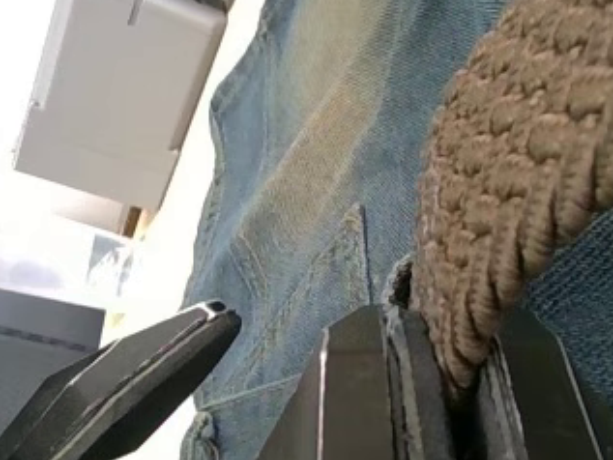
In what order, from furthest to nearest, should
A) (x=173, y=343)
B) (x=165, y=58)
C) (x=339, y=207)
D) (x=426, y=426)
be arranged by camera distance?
(x=165, y=58) > (x=339, y=207) > (x=173, y=343) > (x=426, y=426)

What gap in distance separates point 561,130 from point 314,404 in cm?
3.2

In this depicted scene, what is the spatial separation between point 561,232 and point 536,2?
0.025 metres

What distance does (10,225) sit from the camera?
66.5 centimetres

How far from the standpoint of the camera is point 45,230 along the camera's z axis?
0.677 meters

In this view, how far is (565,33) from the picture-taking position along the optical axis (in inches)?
2.59

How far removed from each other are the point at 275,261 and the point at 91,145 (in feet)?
1.354

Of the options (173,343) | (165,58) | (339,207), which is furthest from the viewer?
(165,58)

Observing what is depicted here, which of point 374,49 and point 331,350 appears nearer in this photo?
point 331,350

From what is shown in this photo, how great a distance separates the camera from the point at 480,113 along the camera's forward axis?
7.5cm

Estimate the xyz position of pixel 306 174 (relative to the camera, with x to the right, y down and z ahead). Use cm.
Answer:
(0.1, -1.9, 27.6)

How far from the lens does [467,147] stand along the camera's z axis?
0.247 ft

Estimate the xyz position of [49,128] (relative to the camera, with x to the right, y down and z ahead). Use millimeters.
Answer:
(-205, -80, 643)

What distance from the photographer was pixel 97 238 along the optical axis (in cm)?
69.1

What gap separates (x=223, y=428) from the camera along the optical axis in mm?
294

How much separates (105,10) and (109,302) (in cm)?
24.6

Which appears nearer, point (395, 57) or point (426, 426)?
point (426, 426)

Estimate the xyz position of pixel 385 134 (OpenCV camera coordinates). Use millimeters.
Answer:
(23, -27, 221)

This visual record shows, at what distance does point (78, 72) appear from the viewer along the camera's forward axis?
627 millimetres

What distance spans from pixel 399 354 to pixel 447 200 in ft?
0.054

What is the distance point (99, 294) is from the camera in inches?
27.16

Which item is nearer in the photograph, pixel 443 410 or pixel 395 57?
pixel 443 410

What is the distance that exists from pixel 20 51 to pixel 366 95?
2.063 ft
